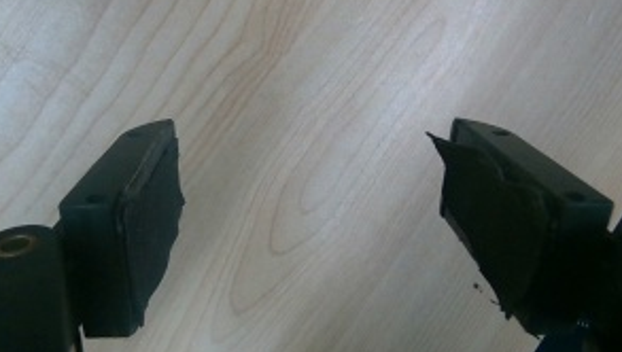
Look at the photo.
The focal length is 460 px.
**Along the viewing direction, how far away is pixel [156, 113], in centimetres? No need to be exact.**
18 cm.

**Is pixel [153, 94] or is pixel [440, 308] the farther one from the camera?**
Pixel [440, 308].

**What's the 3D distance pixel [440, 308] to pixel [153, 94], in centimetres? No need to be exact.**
16 cm.

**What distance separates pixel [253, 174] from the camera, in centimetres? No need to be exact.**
19 cm.

